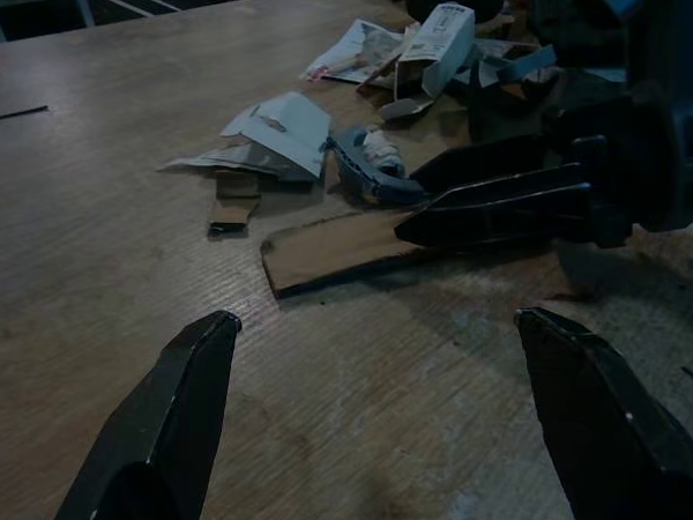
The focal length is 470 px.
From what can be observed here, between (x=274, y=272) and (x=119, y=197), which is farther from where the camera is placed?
(x=119, y=197)

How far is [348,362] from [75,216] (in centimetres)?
16.3

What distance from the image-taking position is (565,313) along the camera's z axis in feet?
0.650

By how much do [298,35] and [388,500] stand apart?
0.456 meters

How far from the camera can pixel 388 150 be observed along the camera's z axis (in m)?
0.272

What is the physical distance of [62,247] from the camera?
220 mm

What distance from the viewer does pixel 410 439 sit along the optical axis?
0.501ft

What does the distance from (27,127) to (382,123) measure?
0.781 ft

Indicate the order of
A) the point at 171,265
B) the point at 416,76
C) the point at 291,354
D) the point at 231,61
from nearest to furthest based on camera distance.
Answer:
the point at 291,354
the point at 171,265
the point at 416,76
the point at 231,61

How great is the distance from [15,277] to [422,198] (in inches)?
7.65

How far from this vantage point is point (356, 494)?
13.9 centimetres

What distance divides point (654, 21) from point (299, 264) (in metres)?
0.166

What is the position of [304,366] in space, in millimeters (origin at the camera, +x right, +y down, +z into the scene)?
(-15, 39, 173)

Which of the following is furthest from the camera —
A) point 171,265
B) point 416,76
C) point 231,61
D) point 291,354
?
point 231,61

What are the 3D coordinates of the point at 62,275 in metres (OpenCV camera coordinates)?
(-0.123, 0.007, 0.206)

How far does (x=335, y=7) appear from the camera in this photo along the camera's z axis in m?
0.562

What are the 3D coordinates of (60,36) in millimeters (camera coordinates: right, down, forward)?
(-273, -214, 453)

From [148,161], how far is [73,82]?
152 mm

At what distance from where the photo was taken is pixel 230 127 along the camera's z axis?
0.266 meters

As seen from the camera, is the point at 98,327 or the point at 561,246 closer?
the point at 98,327

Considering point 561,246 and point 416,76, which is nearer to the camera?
point 561,246

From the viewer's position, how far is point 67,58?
1.347 ft

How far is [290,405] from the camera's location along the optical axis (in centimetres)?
16.1
